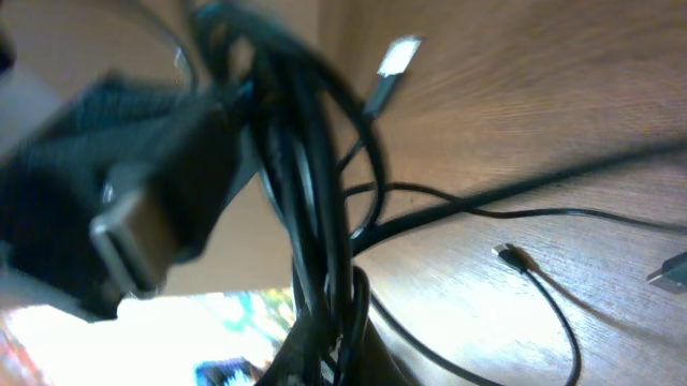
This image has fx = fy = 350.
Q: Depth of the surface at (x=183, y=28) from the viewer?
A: 76.6 cm
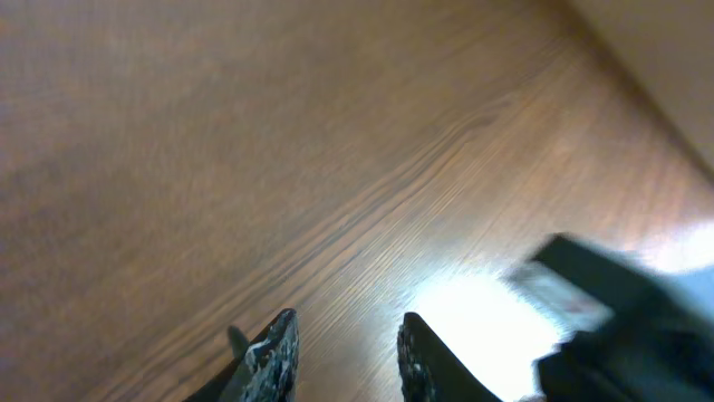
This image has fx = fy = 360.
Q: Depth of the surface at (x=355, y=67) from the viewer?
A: 34.7 cm
